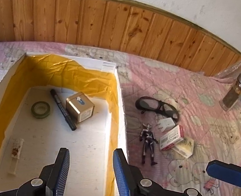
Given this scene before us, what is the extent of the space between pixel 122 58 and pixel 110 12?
187 millimetres

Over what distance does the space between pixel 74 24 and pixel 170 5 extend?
387 mm

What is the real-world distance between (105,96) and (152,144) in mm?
171

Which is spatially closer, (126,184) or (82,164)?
(126,184)

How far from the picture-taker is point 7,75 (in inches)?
9.86

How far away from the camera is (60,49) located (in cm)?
54.6

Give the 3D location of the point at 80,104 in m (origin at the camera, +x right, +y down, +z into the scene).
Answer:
(-0.088, 0.013, 0.337)

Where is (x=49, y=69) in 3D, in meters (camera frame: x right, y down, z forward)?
(-0.167, -0.071, 0.347)

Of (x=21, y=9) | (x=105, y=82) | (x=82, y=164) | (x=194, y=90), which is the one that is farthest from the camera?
(x=194, y=90)

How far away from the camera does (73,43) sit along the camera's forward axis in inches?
23.55

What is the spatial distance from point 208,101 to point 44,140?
0.632 metres

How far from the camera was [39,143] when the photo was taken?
0.289m

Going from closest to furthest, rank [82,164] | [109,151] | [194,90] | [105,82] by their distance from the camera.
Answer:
1. [82,164]
2. [109,151]
3. [105,82]
4. [194,90]

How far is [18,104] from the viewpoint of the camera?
31.6cm

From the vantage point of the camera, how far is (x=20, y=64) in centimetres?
29.6

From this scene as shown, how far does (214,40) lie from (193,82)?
0.249 metres

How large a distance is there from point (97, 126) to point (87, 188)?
14.9 cm

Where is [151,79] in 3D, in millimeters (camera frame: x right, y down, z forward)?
(116, -68, 576)

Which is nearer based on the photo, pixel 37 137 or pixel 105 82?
pixel 37 137

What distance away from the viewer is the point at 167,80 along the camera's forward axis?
1.999 ft

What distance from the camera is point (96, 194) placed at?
25.6 centimetres

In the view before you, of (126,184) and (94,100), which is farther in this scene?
(94,100)

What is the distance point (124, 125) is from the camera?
0.770 feet
